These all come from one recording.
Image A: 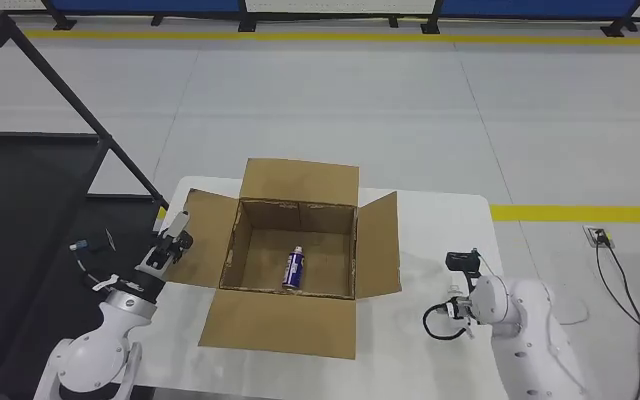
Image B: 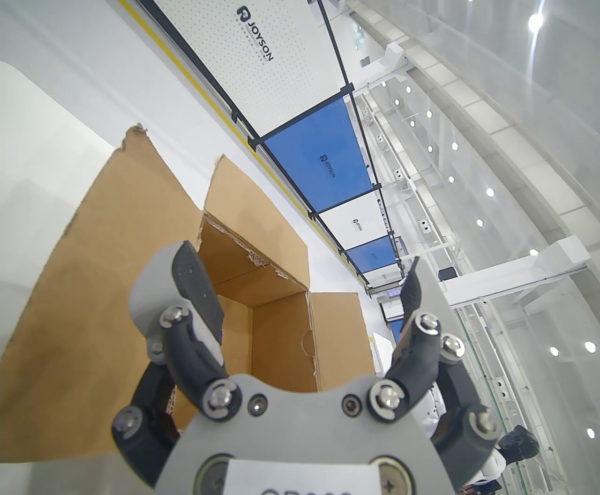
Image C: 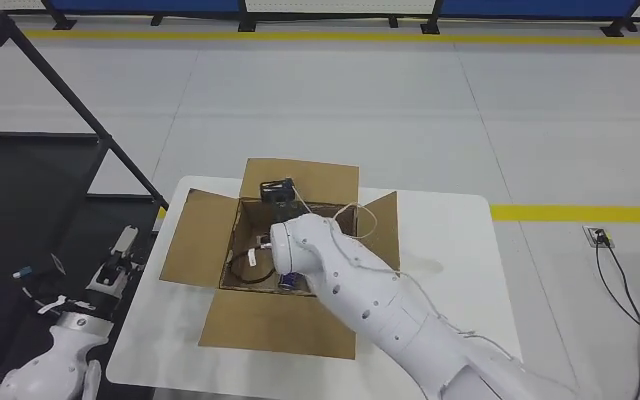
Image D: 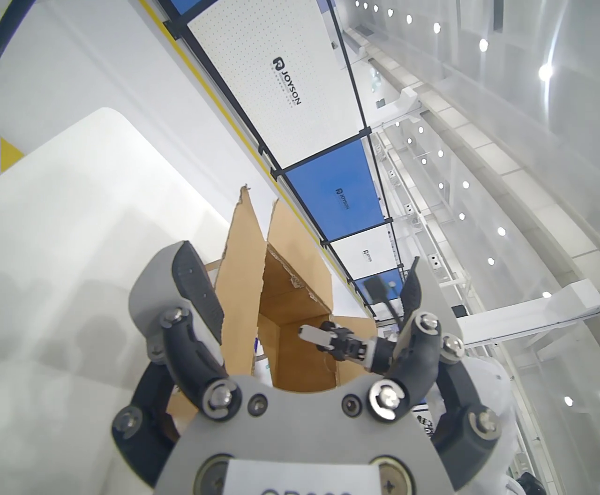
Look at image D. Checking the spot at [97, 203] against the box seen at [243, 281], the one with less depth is the box seen at [243, 281].
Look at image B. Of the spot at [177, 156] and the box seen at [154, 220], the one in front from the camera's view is the box seen at [154, 220].
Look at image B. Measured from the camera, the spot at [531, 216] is 4.76 m away.
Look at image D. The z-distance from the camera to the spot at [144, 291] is 0.08 m.
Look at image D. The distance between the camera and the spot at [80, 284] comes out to 0.25 m.
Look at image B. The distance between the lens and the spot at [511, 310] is 5.64 m.
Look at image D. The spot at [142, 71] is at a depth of 1.24 m.
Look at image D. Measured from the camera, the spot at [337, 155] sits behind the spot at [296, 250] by 2.02 m.
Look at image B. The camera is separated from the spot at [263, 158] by 2.55 m.
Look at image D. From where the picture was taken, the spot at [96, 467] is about 0.21 m away.
